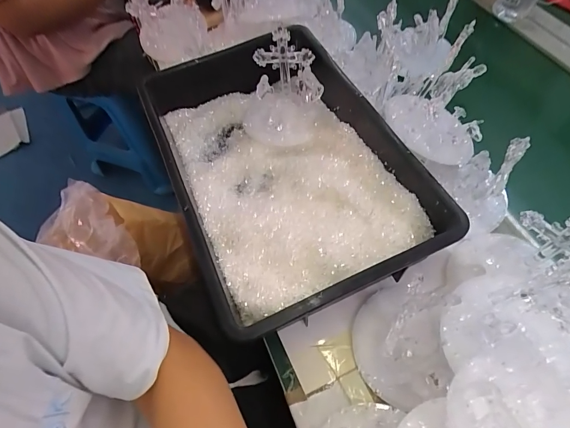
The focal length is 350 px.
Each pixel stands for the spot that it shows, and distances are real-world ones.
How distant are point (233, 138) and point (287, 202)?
6.89 inches

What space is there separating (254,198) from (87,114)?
0.98 meters

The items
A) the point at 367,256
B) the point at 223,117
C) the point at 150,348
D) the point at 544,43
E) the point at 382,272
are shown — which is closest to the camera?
the point at 150,348

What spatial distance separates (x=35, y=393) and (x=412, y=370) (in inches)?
12.92

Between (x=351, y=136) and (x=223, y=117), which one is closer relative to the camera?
(x=351, y=136)

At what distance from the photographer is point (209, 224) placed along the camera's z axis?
16.78 inches

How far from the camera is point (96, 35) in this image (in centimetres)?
88.9

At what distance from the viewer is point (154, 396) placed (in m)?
0.29

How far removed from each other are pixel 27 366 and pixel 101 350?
0.201 feet

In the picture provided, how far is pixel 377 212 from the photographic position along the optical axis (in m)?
0.43

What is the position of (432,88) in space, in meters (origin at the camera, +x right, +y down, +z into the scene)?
(0.191, -0.163, 0.460)

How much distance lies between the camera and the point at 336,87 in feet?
1.67

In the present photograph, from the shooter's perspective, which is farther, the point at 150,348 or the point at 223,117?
the point at 223,117

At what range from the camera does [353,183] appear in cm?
45.5

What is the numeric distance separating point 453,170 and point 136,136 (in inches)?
38.48

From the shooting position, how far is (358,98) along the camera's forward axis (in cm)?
46.8

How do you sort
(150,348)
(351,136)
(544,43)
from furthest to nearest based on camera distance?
1. (544,43)
2. (351,136)
3. (150,348)

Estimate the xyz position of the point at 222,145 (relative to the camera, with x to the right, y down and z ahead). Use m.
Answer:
(-0.098, -0.108, 0.557)

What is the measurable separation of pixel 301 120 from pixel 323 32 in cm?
19.6

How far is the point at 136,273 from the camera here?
1.202 feet

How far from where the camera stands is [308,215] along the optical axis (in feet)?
1.43

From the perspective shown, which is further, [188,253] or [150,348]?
[188,253]

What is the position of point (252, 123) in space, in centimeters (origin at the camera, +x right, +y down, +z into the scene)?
(-4.9, -13.9, 54.2)
